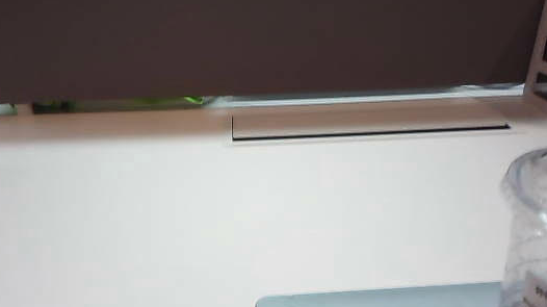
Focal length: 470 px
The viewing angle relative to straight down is 66°.
